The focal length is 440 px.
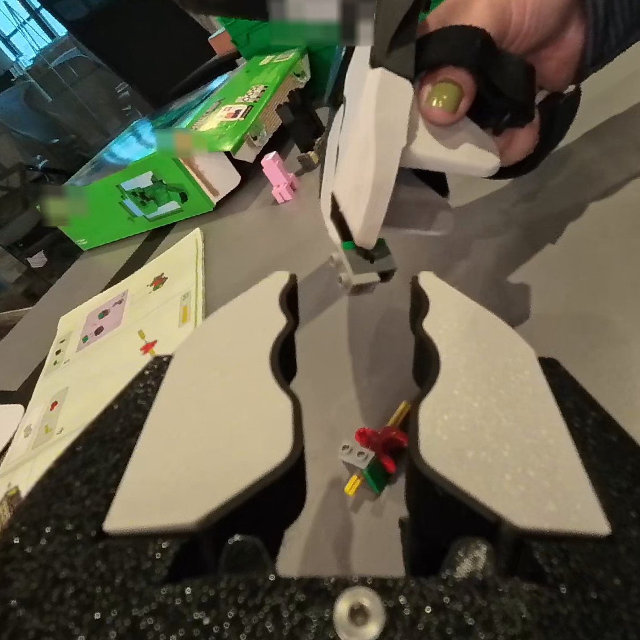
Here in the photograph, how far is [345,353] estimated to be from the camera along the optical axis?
242mm

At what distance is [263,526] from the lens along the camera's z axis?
73mm

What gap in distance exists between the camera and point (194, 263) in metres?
0.42

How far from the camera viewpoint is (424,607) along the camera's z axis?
51 millimetres

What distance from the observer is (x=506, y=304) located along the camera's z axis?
20.7 cm

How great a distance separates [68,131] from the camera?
11.439ft

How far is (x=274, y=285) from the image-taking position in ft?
0.39

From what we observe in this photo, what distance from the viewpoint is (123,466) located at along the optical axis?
0.07m
